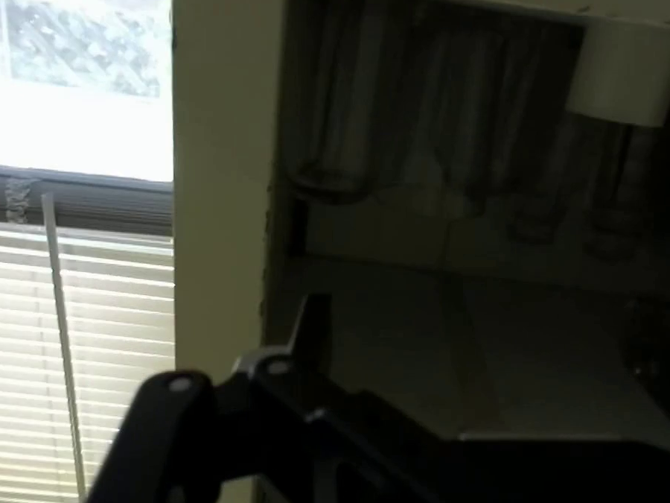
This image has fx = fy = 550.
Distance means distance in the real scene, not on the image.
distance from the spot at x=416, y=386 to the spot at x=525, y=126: 23 centimetres
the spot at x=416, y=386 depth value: 45 centimetres
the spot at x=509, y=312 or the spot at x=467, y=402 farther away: the spot at x=509, y=312
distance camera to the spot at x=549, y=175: 50 centimetres
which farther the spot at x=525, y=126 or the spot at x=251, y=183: the spot at x=525, y=126
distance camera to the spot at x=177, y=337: 30 centimetres
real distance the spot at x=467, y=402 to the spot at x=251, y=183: 27 centimetres
